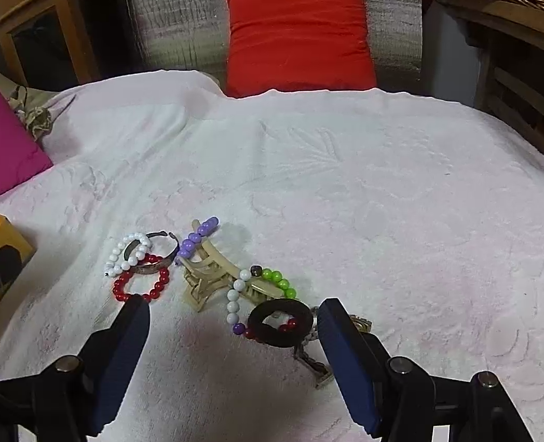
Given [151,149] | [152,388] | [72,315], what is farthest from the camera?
[151,149]

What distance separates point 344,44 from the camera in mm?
730

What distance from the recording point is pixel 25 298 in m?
0.279

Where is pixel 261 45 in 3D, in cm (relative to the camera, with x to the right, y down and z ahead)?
(-1.7, -47.1, 76.6)

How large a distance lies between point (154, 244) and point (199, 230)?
0.241 feet

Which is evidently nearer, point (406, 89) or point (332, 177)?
point (332, 177)

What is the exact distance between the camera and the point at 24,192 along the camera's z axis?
1.574 feet

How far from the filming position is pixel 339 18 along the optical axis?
2.395 ft

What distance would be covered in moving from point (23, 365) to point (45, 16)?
1.067 m

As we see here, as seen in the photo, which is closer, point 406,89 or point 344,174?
point 344,174

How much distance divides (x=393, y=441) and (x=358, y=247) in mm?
257

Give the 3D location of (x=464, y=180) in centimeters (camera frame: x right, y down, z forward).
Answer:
(26.0, -5.2, 36.9)

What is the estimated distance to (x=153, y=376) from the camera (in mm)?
217

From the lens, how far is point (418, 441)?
0.169 feet

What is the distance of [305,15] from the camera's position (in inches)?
29.30

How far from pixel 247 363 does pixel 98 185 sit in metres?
0.375

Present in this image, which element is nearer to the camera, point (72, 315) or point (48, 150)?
point (72, 315)

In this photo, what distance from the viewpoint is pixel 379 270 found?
0.280 meters

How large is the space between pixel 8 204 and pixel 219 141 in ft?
1.409

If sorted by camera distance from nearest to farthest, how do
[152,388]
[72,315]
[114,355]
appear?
[114,355] < [152,388] < [72,315]

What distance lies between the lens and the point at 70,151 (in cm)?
63.2

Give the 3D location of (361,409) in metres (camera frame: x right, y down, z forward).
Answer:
(0.025, 0.050, 0.072)

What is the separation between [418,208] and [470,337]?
164 millimetres
